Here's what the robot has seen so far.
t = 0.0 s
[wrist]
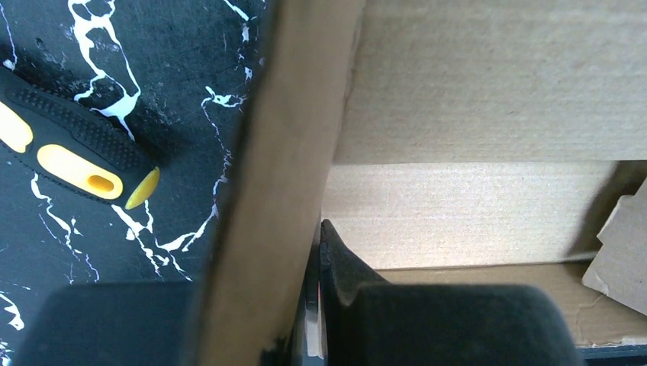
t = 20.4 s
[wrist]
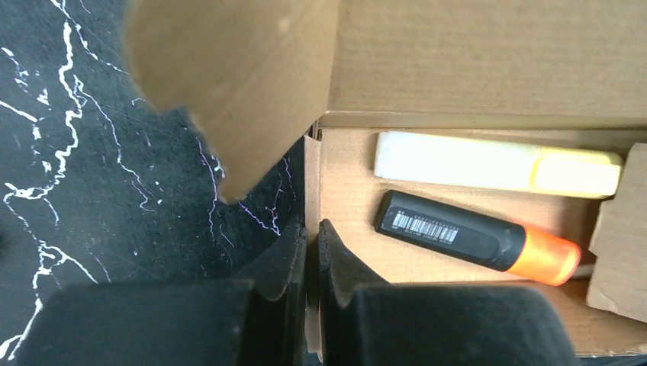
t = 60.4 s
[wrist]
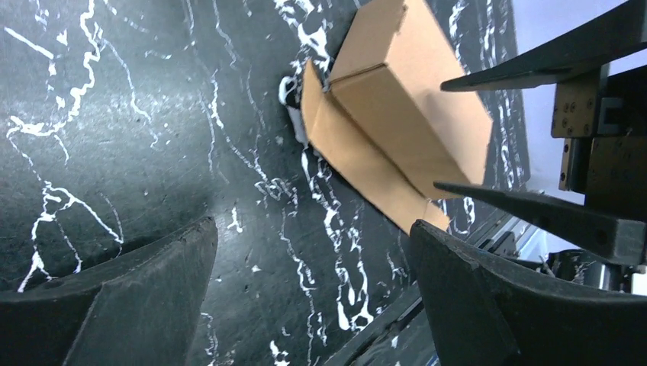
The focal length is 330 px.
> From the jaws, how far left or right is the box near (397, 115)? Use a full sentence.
Centering the tool tip on the box near (397, 115) calls for a sideways translation of 6.3cm right.
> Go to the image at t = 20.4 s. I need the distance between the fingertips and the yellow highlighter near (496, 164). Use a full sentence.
The gap from the gripper tips to the yellow highlighter near (496, 164) is around 8.9cm.
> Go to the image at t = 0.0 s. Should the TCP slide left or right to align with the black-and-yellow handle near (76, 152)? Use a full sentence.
With respect to the fingers, the black-and-yellow handle near (76, 152) is located on the left.
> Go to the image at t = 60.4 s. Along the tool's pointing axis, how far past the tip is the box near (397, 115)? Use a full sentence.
Ignoring sideways offset, the box near (397, 115) is ahead of the fingertips along the gripper's axis by 12.1cm.
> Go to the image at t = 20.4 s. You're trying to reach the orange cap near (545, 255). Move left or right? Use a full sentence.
Relative to my fingers, the orange cap near (545, 255) is on my right.
